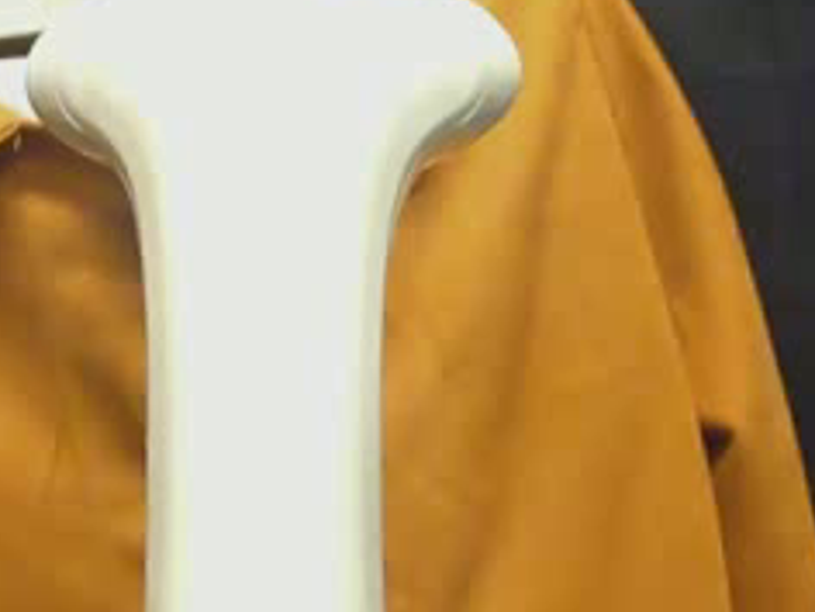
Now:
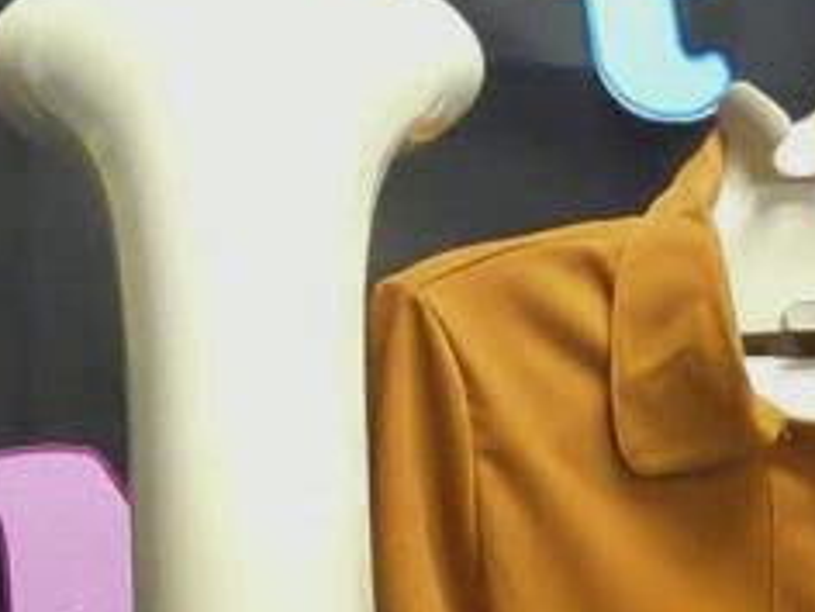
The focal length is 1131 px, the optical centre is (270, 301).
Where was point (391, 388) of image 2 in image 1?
out of view
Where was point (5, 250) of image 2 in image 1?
out of view
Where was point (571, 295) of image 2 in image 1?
out of view
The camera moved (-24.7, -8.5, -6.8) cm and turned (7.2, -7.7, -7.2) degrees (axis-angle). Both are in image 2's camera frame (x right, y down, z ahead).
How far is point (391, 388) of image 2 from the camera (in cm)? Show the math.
Same point in image 1: out of view, so can't triangulate
Depth by eye: about 47.8 cm
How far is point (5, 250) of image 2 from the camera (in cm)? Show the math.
Same point in image 1: out of view, so can't triangulate
Depth by eye: about 98.8 cm
